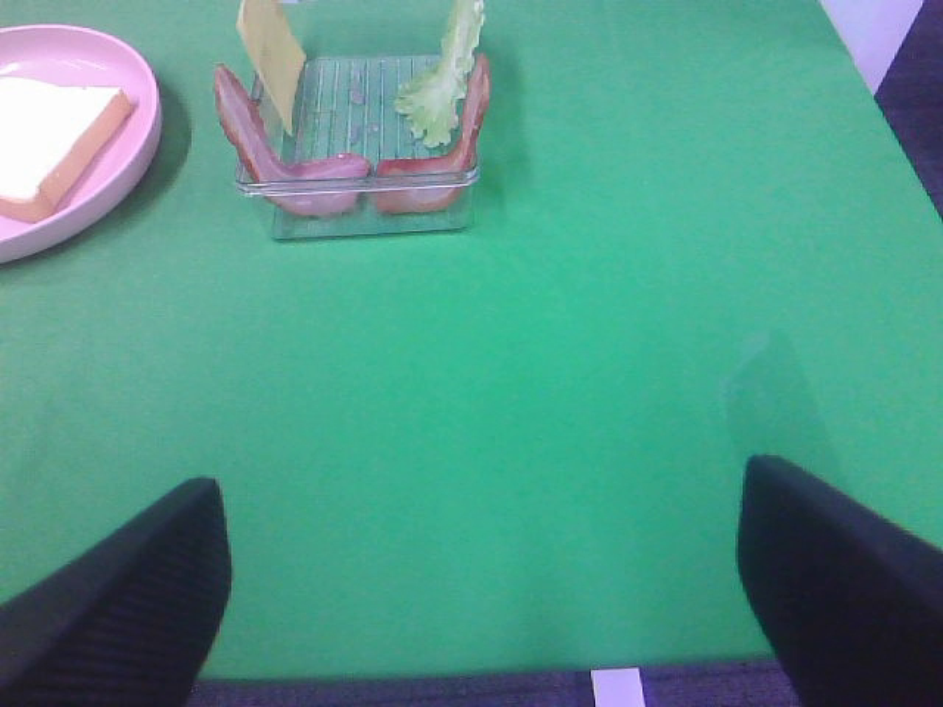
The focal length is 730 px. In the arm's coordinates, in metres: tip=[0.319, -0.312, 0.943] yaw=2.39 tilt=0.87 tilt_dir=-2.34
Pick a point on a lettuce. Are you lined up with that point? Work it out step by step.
Lettuce: at (447, 72)
Spot straight below the gripper: (443, 650)
Error right in the picture ~ -0.003 m
Error up in the picture ~ 0.349 m
Picture right, in the arm's axes = (cos(yaw), sin(yaw)) = (cos(2.39), sin(2.39)) = (-0.731, 0.683)
Picture up, in the arm's axes = (-sin(yaw), cos(yaw)) = (-0.683, -0.731)
Move = error right * picture right + error up * picture up = -0.003 * (-0.731, 0.683) + 0.349 * (-0.683, -0.731) = (-0.236, -0.257) m
Goal = tip + move = (0.319, -0.312) + (-0.236, -0.257) = (0.083, -0.569) m
Length of the move = sqrt((-0.236)**2 + (-0.257)**2) = 0.349 m
Lined up (within 0.02 m)? 0.349 >= 0.02, so no
